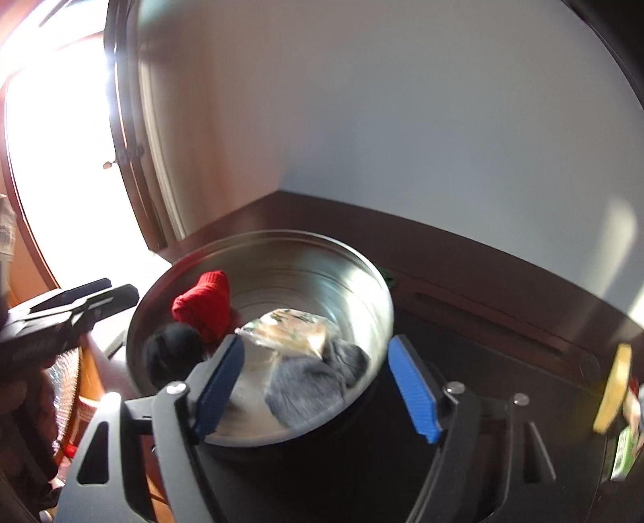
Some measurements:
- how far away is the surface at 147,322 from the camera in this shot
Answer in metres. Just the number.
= 0.220
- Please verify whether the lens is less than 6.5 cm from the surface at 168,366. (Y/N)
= N
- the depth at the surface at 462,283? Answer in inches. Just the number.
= 12.1
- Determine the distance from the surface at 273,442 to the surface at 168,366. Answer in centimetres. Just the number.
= 10.3
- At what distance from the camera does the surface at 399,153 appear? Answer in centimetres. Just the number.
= 41.5
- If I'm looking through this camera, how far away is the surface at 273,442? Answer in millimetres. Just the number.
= 109
